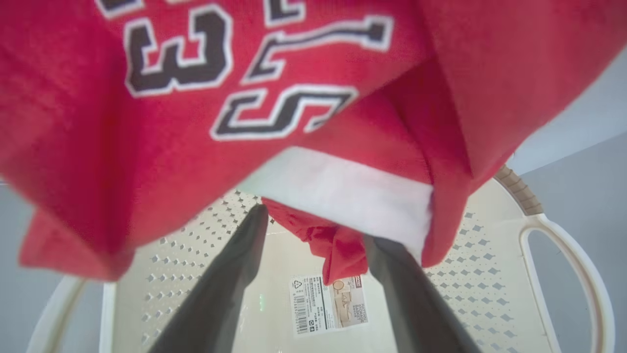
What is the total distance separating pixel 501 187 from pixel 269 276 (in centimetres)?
23.2

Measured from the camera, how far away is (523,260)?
0.159m

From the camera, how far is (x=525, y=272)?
0.520 feet

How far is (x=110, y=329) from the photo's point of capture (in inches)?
5.77

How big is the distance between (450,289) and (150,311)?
0.832 ft

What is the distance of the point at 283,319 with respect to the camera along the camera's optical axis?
0.252 meters

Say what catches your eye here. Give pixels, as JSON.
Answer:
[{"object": "red cloth", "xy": [343, 74]}]

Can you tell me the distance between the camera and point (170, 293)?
21.6 cm

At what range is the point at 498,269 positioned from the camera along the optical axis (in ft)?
0.570

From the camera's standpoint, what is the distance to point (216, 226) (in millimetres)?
255

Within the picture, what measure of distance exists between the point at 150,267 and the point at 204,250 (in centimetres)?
5.2

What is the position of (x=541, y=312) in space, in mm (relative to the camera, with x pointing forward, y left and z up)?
(149, -150, -82)

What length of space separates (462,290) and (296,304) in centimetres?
16.2

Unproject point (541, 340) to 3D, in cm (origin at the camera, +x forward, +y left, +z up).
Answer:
(14.5, -14.8, -10.0)

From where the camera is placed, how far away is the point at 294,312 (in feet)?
0.837
